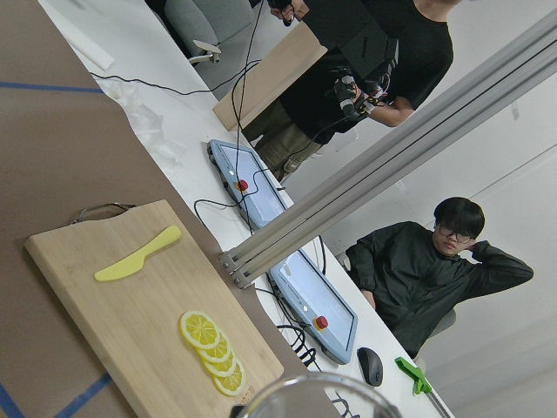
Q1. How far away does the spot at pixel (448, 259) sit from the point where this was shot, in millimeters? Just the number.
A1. 1785

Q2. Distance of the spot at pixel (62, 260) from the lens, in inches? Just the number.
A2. 17.4

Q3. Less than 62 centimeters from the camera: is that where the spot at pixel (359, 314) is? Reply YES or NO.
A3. NO

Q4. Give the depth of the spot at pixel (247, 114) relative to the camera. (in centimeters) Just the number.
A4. 128.8

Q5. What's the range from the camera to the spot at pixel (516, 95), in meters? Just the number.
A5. 0.493

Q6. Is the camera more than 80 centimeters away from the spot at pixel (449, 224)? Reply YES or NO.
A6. YES

